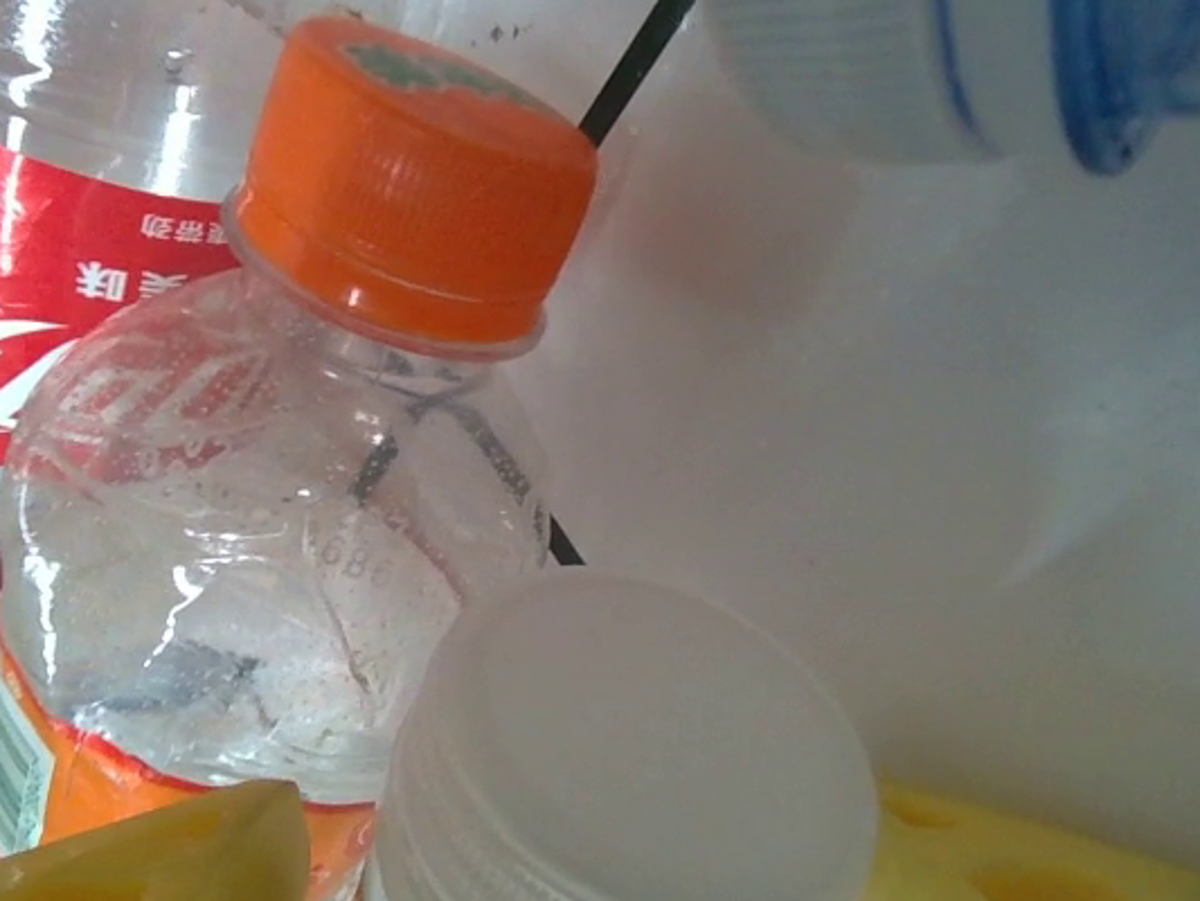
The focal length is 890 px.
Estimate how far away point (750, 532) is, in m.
0.10
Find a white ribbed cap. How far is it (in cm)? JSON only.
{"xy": [624, 789], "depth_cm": 6.4}
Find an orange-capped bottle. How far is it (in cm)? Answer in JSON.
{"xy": [410, 170], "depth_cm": 7.6}
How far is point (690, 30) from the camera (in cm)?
9.0
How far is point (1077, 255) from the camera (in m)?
0.07
